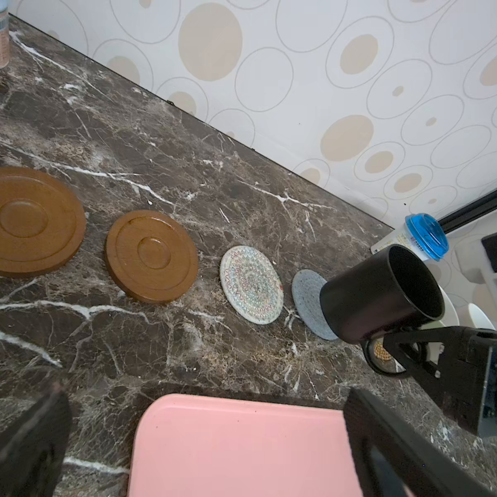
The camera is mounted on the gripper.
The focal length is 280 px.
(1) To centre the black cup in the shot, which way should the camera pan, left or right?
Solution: Right.
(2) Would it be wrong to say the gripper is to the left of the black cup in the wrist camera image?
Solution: No.
